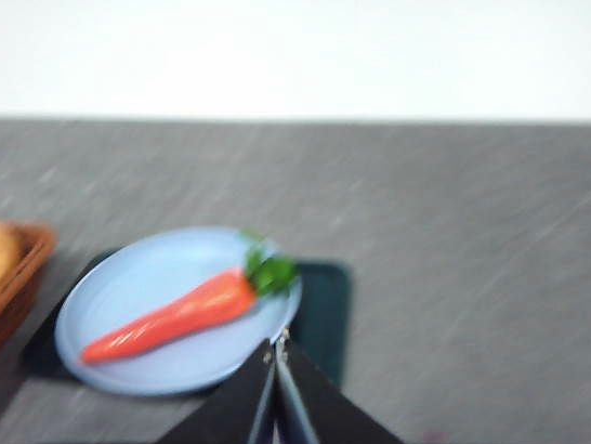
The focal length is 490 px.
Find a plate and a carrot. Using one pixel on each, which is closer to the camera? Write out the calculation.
Plate: pixel (160, 266), depth: about 47.5 cm
Carrot: pixel (227, 294), depth: about 40.1 cm
Comparison: 40.1 < 47.5
Answer: carrot
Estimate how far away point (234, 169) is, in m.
0.659
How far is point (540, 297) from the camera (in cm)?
43.0
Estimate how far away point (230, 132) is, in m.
0.752
